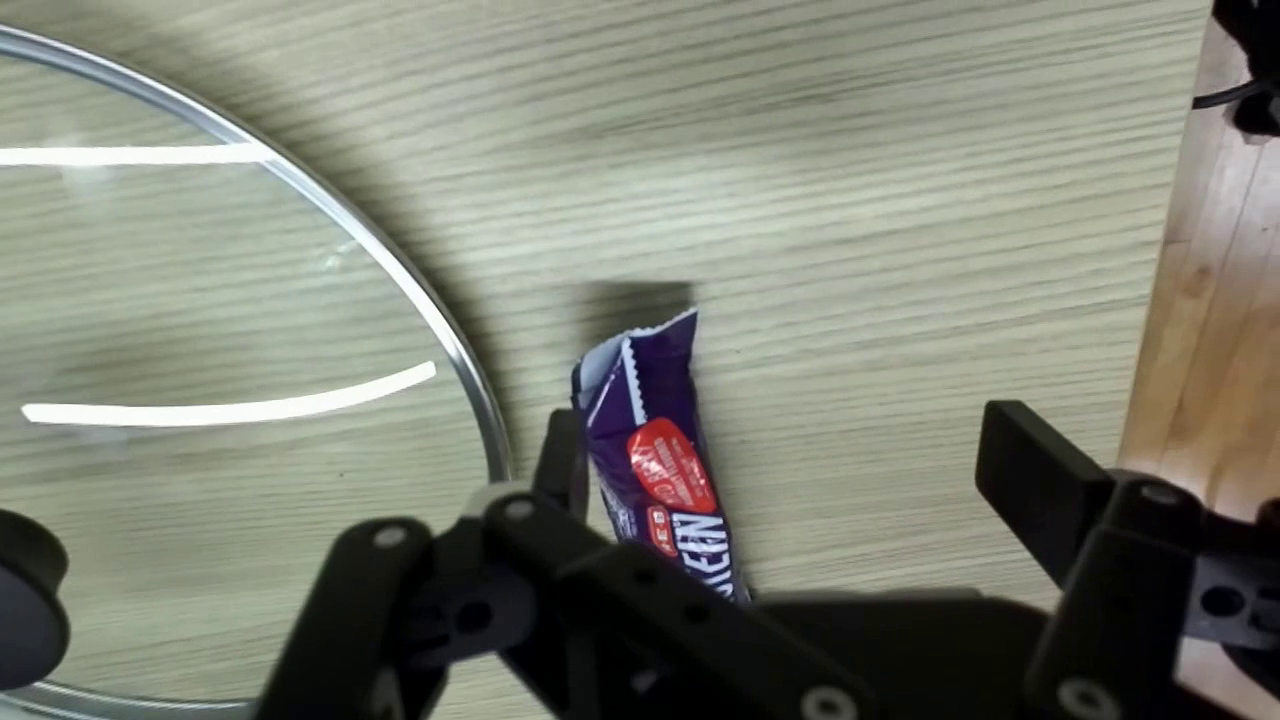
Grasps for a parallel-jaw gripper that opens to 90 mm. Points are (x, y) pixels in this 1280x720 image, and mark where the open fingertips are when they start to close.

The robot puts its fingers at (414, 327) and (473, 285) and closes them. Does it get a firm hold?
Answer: Yes

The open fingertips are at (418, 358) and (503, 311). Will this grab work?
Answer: Yes

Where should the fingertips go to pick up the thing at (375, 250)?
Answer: [[391, 315], [476, 270]]

